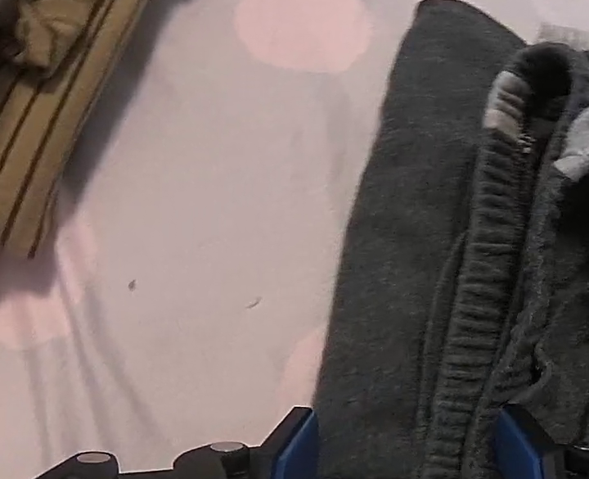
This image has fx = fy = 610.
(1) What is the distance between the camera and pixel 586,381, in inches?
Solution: 6.0 inches
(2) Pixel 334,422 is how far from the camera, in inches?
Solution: 7.1 inches
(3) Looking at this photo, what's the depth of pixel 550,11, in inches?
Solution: 11.7 inches
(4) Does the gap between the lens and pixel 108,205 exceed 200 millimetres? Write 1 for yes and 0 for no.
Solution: 1
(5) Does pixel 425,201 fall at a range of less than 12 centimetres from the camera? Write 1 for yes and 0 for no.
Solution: 0
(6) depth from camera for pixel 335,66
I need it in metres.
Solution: 0.272 metres
